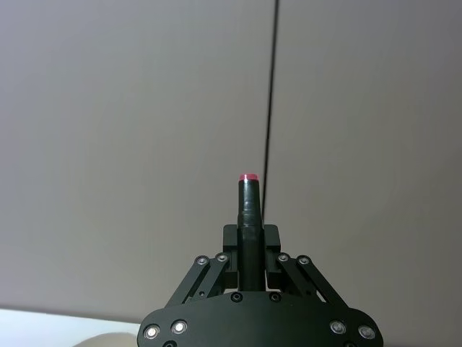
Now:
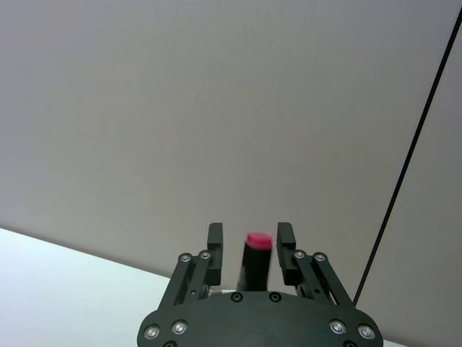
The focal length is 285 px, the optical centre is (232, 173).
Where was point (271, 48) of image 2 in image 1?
[141, 132]
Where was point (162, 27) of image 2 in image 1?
[55, 125]
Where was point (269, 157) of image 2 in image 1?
[160, 212]
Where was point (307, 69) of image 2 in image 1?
[172, 144]
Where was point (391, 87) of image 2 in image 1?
[236, 150]
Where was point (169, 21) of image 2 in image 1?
[59, 120]
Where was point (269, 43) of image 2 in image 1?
[139, 128]
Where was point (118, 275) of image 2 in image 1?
[60, 325]
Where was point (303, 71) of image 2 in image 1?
[169, 146]
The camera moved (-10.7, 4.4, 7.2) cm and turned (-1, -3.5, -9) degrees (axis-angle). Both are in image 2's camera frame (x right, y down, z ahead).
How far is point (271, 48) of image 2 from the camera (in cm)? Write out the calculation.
Match in image 1: (141, 132)
Lens distortion: small
Without the rotation = (141, 132) rotated by (1, 3.5, 9) degrees = (167, 115)
Shift in x = 167 − 271 = -104 px
Pixels from centre = 167 − 232 = -65 px
Depth = (focal length × move right − pixels from centre × move ahead) ÷ shift = (285 × (-10.7) − (-65) × 7.2) ÷ (-104) = (-3049.5 − (-468)) ÷ (-104) = -2581.5 ÷ (-104) = 24.8 cm
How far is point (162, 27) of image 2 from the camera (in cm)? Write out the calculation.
Match in image 1: (55, 125)
Lens distortion: small
Without the rotation = (55, 125) rotated by (1, 3.5, 9) degrees = (87, 97)
Shift in x = 87 − 162 = -75 px
Pixels from centre = 87 − 232 = -145 px
Depth = (focal length × move right − pixels from centre × move ahead) ÷ shift = (285 × (-10.7) − (-145) × 7.2) ÷ (-75) = (-3049.5 − (-1044)) ÷ (-75) = -2005.5 ÷ (-75) = 26.7 cm
